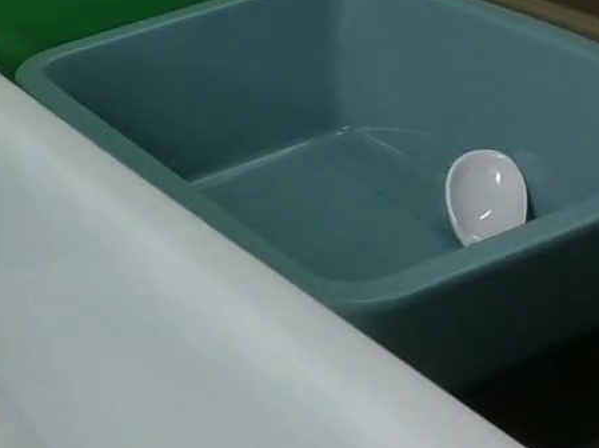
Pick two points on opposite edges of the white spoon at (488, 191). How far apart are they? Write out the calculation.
True size ≈ 3.9 cm
Opposite edges: (446, 205), (523, 180)
Apparent size = sqrt((523 - 446)^2 + (205 - 180)^2) = 81 px
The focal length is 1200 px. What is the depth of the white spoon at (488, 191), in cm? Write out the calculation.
Depth = focal length * true size / apparent size = 1200 * 3.9 / 81 = 57.8 cm
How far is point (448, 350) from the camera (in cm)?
45.7
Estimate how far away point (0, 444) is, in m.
0.503
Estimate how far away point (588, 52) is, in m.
0.558
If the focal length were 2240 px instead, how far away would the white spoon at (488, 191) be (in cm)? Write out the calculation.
Depth = focal length * true size / apparent size = 2240 * 3.9 / 81 = 107.9 cm
